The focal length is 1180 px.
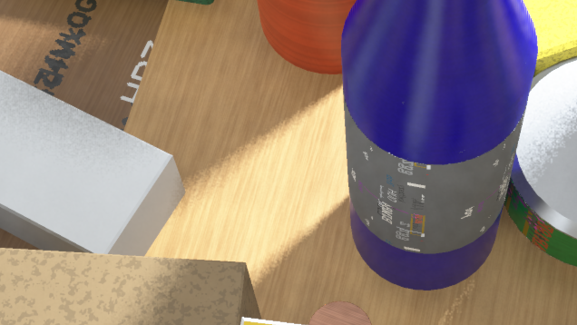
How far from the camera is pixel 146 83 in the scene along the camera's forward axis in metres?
0.52

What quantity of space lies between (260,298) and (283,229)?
0.03 m

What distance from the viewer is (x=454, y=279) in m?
0.47

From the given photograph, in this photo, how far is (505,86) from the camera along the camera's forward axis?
0.34m

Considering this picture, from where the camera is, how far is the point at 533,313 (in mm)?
465

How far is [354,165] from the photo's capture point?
409 millimetres

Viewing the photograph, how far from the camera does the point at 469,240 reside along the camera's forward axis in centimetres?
43.3

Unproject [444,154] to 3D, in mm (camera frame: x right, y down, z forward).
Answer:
(48, -2, 362)

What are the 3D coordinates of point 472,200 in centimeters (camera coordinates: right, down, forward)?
(6.2, 1.3, 39.9)

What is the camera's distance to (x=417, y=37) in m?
0.33

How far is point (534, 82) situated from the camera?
47.2 centimetres

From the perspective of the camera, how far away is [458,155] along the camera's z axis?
14.34 inches

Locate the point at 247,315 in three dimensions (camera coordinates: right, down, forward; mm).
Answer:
(-14, 53, 411)
